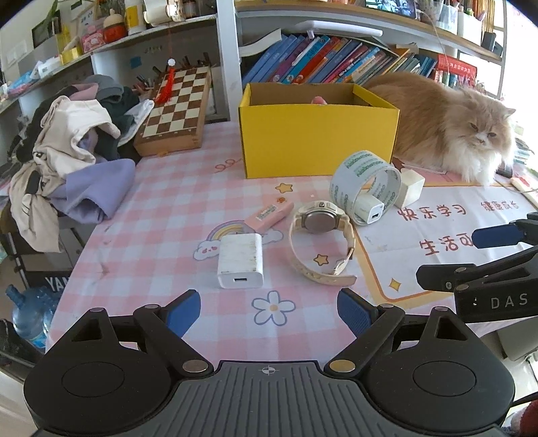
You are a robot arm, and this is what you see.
**Question:** Suppose an object were set at the exact midpoint of the white charger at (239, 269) and the tape roll. Would it show up right of the white charger in the image?
**Answer:** yes

**Question:** If this photo were printed on thin paper and viewed through the back against a light, would the white charger appear to the left or right of the tape roll?
**Answer:** right

